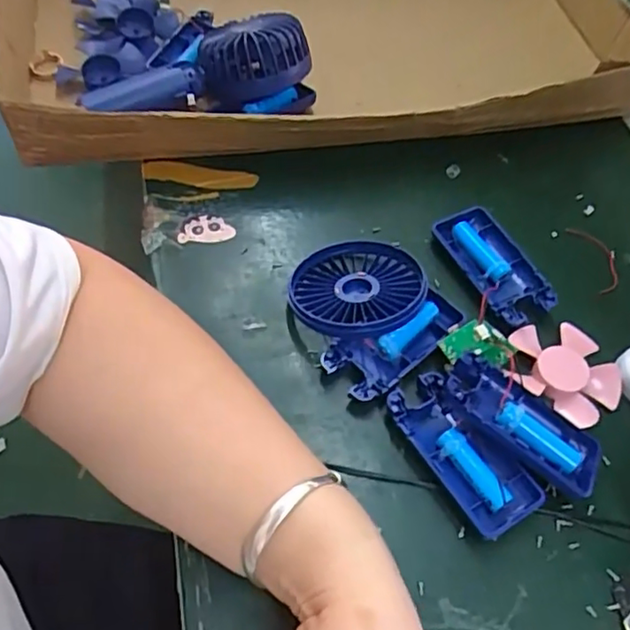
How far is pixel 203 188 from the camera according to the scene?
1.471 feet

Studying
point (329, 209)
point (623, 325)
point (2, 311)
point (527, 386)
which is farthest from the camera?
point (329, 209)

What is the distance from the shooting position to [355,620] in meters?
0.238

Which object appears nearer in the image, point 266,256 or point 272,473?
point 272,473

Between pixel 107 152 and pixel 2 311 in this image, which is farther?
pixel 107 152

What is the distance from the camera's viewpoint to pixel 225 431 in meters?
0.282

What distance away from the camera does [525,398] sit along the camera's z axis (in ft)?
1.177

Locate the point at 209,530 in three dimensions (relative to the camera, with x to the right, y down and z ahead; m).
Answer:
(-0.049, 0.101, 0.287)

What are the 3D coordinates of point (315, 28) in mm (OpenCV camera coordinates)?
(1, -343, 735)

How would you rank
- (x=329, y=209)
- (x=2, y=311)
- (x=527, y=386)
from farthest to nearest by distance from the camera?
(x=329, y=209) → (x=527, y=386) → (x=2, y=311)

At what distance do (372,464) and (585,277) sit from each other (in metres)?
0.212

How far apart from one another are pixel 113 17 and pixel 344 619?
48.6 cm

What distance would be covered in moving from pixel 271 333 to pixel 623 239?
0.891 ft

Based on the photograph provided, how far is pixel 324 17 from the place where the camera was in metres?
0.703

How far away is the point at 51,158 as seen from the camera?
1.446 feet

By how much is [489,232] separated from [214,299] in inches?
7.83

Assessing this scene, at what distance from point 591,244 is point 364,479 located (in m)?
0.252

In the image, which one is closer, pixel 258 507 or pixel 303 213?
pixel 258 507

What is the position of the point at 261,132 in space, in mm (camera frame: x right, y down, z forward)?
(-38, -131, 438)

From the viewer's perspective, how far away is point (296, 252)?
0.422 metres

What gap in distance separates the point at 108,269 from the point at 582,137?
399mm

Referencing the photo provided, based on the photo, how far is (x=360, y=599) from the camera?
0.242 metres

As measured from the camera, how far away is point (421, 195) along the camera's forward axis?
0.470 m
